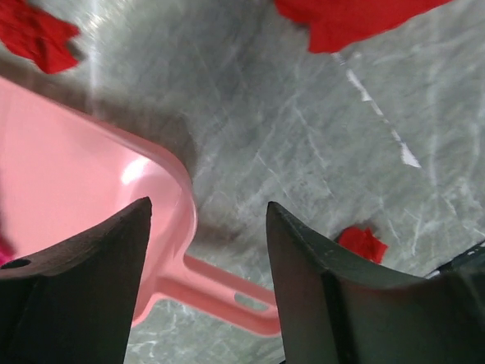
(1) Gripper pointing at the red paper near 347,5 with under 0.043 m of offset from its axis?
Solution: no
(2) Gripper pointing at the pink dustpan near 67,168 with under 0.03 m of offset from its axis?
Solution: no
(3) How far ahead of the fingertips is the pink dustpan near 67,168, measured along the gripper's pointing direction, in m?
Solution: 0.032
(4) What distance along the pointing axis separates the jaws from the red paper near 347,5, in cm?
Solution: 7.2
